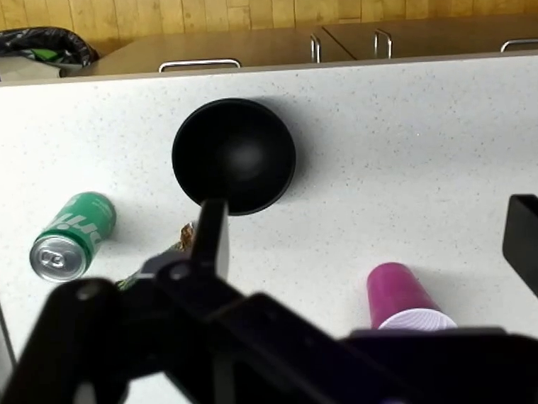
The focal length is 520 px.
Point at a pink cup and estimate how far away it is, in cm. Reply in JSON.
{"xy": [399, 297], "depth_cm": 55.7}
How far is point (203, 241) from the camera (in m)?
0.132
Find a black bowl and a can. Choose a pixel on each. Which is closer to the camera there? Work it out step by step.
Black bowl: at (234, 155), depth ≈ 56.4 cm
Can: at (77, 232), depth ≈ 51.2 cm
Depths: 51.2 < 56.4
Answer: can
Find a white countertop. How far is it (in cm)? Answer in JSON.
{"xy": [449, 138], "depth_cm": 57.2}
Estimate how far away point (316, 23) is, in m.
1.365
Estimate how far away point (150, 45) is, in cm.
117.7
